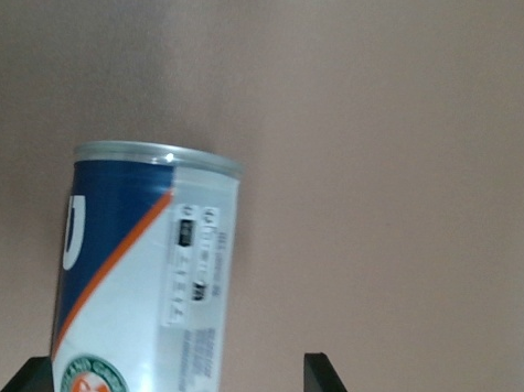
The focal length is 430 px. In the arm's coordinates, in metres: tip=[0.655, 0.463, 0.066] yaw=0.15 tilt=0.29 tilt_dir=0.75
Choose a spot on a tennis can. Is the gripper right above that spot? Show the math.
Tennis can: at (145, 318)
Where the gripper would land: (179, 366)
Error right in the image ≈ -0.013 m
Error up in the image ≈ 0.019 m
Image right, in the arm's axes = (cos(yaw), sin(yaw)) = (cos(0.15), sin(0.15)) = (0.989, 0.149)
Image up, in the arm's axes = (-sin(yaw), cos(yaw)) = (-0.149, 0.989)
Move = error right × image right + error up × image up = -0.013 × (0.989, 0.149) + 0.019 × (-0.149, 0.989) = (-0.016, 0.017) m
Goal = tip + move = (0.655, 0.463) + (-0.016, 0.017) = (0.639, 0.480) m
Distance to move = √((-0.016)² + 0.017²) = 0.023 m
Lined up (within 0.02 m)? 0.023 ≥ 0.02, so no
